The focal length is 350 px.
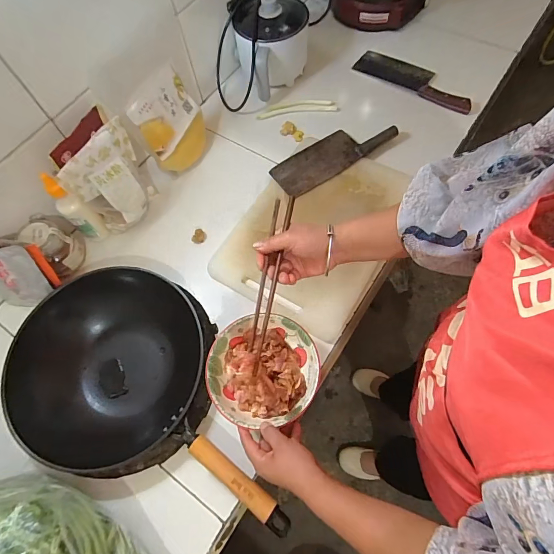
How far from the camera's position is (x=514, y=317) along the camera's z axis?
26.6 cm

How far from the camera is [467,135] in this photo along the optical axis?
30.60 inches

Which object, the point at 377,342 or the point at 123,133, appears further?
the point at 377,342

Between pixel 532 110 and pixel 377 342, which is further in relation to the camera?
pixel 532 110

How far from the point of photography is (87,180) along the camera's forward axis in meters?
0.616

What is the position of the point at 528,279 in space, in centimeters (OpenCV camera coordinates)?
(18.9, 0.2, 26.7)

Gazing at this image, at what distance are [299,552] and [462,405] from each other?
1079 mm

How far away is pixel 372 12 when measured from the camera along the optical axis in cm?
88.0

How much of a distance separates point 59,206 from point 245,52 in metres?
0.566

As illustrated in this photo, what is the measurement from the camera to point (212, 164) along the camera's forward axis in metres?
0.789

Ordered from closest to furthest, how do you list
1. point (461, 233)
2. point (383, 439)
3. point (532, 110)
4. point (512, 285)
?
point (512, 285), point (461, 233), point (383, 439), point (532, 110)

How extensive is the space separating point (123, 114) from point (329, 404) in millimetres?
1124

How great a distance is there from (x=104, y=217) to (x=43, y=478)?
0.451 m

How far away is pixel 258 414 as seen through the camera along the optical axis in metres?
0.555

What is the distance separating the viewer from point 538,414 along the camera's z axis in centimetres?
23.3

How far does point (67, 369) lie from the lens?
587 mm

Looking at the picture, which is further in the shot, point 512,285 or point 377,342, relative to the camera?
point 377,342

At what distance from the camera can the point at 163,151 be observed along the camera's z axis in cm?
71.8

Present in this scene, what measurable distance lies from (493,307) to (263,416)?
1.252ft

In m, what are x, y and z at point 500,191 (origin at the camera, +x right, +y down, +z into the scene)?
(0.219, -0.084, 0.347)

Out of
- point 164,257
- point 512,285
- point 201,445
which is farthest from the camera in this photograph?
point 164,257

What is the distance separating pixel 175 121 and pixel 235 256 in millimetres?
310

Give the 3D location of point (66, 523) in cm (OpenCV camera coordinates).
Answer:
(-27.2, 31.8, 45.8)
